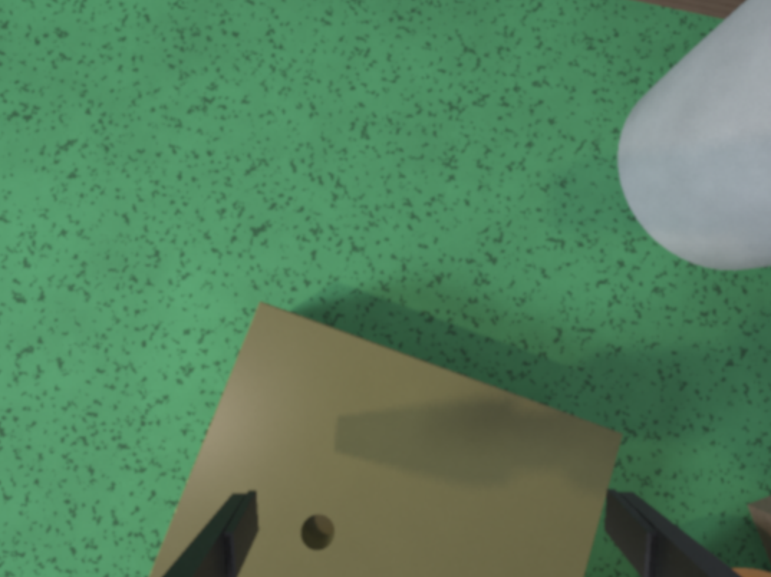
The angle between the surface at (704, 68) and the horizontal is 89 deg.
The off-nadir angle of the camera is 8 deg.
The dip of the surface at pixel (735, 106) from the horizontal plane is 90 deg.
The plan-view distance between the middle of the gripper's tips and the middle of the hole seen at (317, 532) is 4 centimetres.
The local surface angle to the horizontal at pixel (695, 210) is 89 deg.
